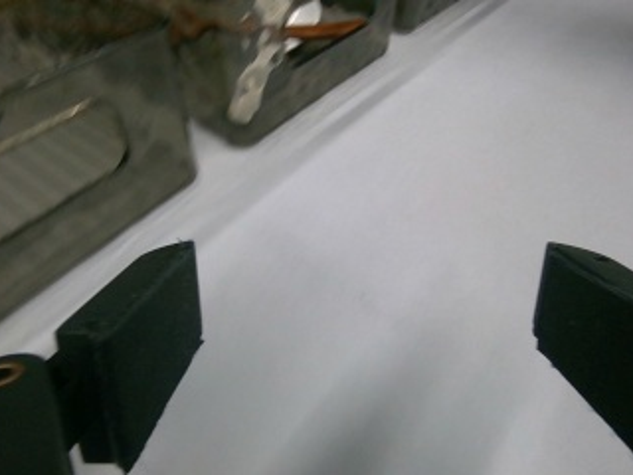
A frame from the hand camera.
Operator: Figure out whether the point at <133, 392> or the point at <4, 76> is nearer the camera. Tell me briefly.
Robot: Should be the point at <133, 392>.
Operator: Work out how far the point at <133, 392> is from the point at <133, 248>. Tell me briefly.
Robot: Around 13 cm, point to point.
Operator: Depth of the point at <329, 34> from the viewer? Tell me briefly.
Robot: About 27 cm.
Operator: What's the length of the vector from the point at <424, 131> to the point at <4, 76>? Tell me briefly.
Robot: Straight line: 25 cm.
Operator: Which one is deeper in the image, the point at <133, 248> or the point at <220, 157>? Answer in a sentence.
Robot: The point at <220, 157> is the farther one.
Operator: How far does the point at <606, 202> lie from the point of view of this shot? Tell me briefly.
Robot: Looks like 22 cm.
Operator: What's the depth of the point at <424, 131> in this frame? Tell me briefly.
Robot: Depth: 25 cm.
